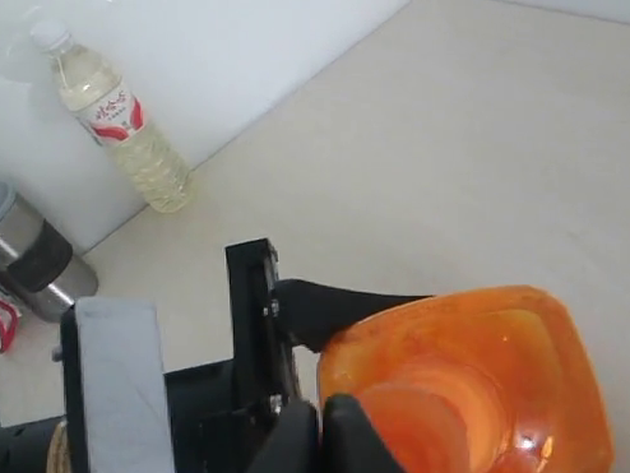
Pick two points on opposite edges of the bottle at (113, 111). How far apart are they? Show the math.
Actual size ≈ 5.4 cm
Edge pixels: (89, 132), (133, 95)
Apparent size = sqrt((133 - 89)^2 + (132 - 95)^2) = 57 px
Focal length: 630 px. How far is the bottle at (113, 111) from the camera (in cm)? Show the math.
Distance from the camera = focal length * actual size / apparent size = 630 * 5.4 / 57 = 59.7 cm
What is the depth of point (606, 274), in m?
0.391
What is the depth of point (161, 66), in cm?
66.4
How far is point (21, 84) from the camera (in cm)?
60.2
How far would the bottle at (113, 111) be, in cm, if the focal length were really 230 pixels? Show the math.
Distance from the camera = focal length * actual size / apparent size = 230 * 5.4 / 57 = 21.8 cm
